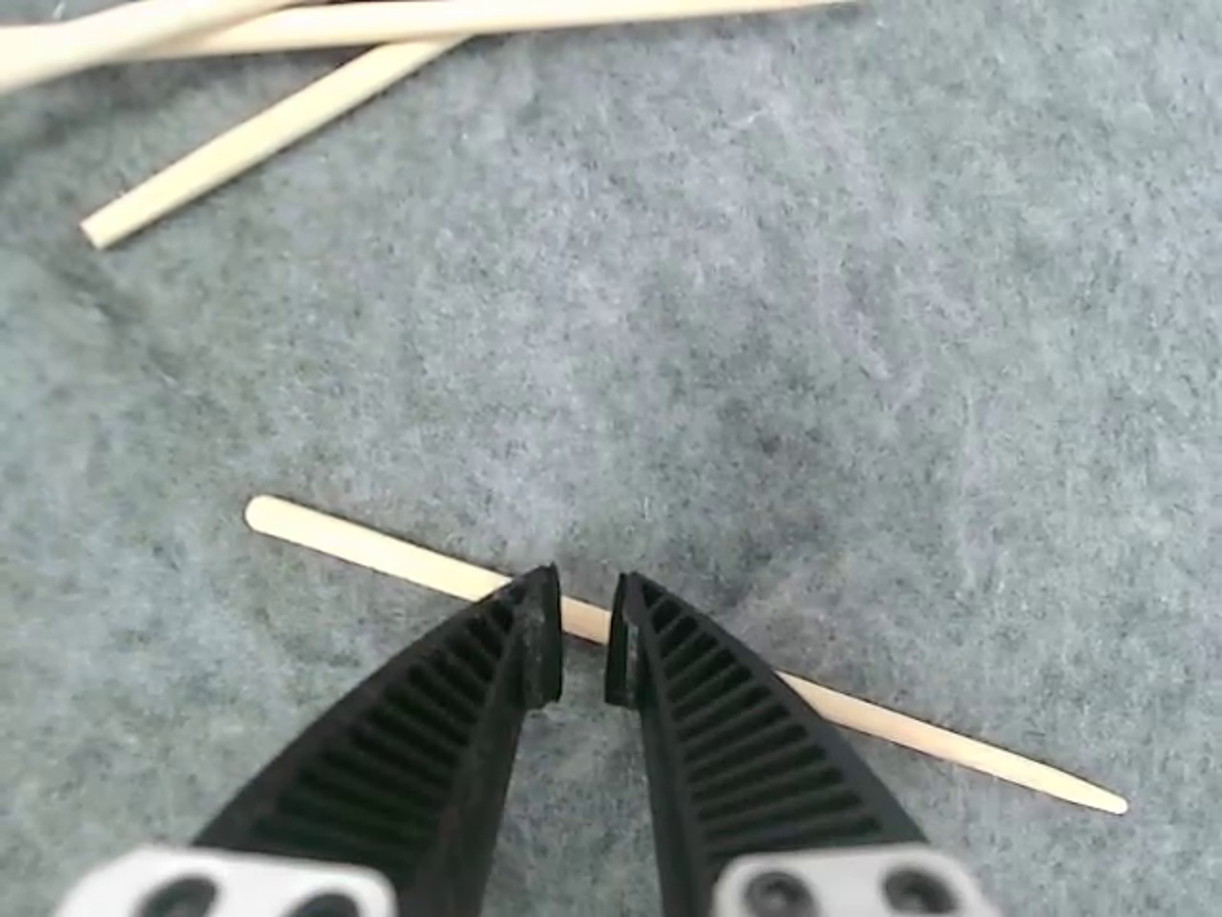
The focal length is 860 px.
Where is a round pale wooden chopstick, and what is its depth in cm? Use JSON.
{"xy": [379, 67], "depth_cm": 14.7}
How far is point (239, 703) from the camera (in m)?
0.129
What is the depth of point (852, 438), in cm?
17.8
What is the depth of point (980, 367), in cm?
19.3
